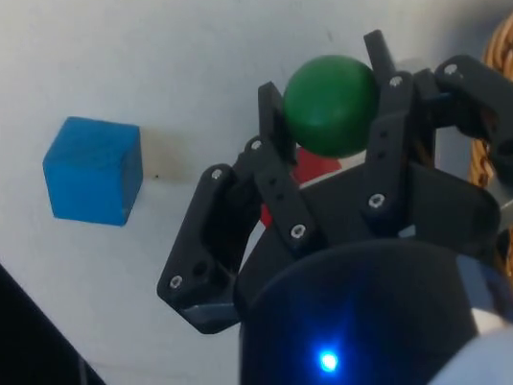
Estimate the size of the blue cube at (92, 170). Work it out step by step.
Physical size ~ 6.8 cm
Edge pixels: (86, 221), (99, 121)
Apparent size = sqrt((99 - 86)**2 + (221 - 121)**2) = 101 px
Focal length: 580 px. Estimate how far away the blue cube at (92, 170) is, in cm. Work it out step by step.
Distance from the camera = focal length * physical size / apparent size = 580 * 6.8 / 101 = 39.0 cm
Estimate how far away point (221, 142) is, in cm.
40.0
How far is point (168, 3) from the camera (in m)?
0.337
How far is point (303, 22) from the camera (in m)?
0.335
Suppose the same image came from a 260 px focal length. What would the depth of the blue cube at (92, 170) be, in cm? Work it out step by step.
Distance from the camera = focal length * physical size / apparent size = 260 * 6.8 / 101 = 17.5 cm
